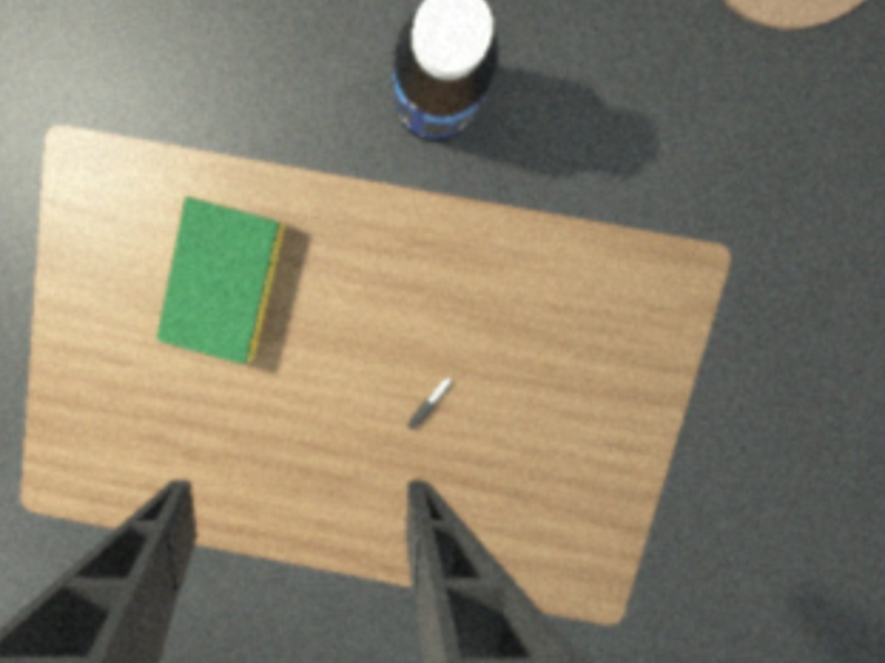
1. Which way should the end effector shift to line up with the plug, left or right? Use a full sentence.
With respect to the fingers, the plug is located on the right.
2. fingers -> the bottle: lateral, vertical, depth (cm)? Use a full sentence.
In the end effector's own frame, reaching the bottle takes a move of 4.8 cm right, 8.3 cm up and 20.0 cm forward.
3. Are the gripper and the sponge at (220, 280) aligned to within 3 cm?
no
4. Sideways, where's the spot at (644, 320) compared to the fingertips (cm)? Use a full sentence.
The side offset from the fingertips to the spot at (644, 320) works out to 18.6 cm right.
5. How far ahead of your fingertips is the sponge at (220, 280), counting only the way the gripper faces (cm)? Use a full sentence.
To be level with the sponge at (220, 280), the gripper must still advance 28.4 cm.
